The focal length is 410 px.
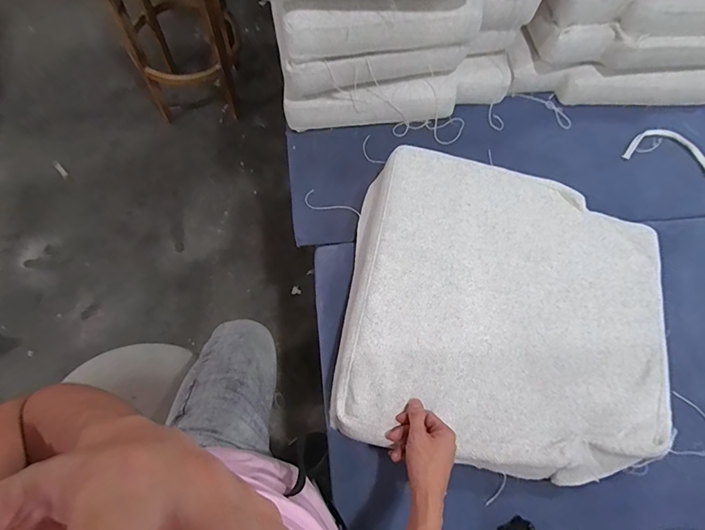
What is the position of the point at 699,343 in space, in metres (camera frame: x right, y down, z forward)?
(0.652, 0.149, 0.780)

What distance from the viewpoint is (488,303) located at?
0.667 m

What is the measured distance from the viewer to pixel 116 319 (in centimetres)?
139.5

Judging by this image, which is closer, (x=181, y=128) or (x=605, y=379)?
(x=605, y=379)

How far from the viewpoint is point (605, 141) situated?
0.921 metres

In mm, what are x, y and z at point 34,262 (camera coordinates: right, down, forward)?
(-1165, -10, 1454)

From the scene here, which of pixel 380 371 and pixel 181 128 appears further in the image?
pixel 181 128

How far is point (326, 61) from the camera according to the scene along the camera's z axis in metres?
0.738

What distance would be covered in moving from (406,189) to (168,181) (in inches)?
49.48

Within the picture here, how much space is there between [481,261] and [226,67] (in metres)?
1.496

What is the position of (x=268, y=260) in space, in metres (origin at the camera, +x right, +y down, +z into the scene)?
(-0.320, -0.015, 1.533)

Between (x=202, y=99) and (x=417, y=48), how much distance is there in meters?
1.304

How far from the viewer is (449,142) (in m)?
0.894

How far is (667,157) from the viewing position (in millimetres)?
913

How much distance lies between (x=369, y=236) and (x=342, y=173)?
0.185 metres

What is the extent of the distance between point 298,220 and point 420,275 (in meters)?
0.279

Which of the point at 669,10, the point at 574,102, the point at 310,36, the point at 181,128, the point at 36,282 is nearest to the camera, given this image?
the point at 310,36

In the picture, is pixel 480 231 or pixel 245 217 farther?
pixel 245 217

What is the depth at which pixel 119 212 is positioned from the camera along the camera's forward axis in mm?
1551

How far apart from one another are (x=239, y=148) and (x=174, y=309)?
0.721 metres

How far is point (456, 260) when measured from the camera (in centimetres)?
69.0

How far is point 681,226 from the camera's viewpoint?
86.1cm

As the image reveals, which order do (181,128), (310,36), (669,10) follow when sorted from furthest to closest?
(181,128) → (669,10) → (310,36)
